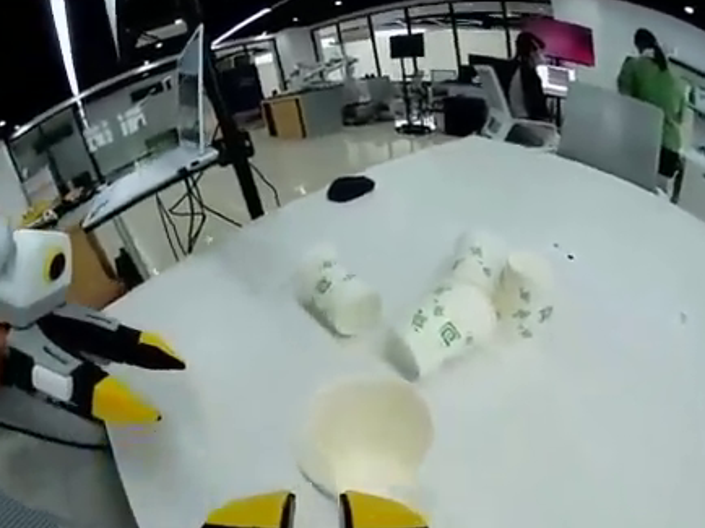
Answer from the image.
**Question:** Checking: how far is the spot at (46, 182) from my camera right now, in millimeters? Digits only.
**Answer:** 4015

**Question:** Please tell me whether the spot at (254, 104) or the spot at (335, 519) is farther from the camera.
**Answer:** spot at (254, 104)

**Question:** what is distance between the spot at (46, 182) and the spot at (363, 291)
(Unit: millimeters) Digits only.
**Answer:** 6572

**Question:** Okay, how far behind the spot at (60, 400) does the spot at (363, 291) sit, in millimeters? Digits only.
**Answer:** 160

**Question:** The spot at (546, 86) further away than the spot at (190, 268)?
**Answer:** yes

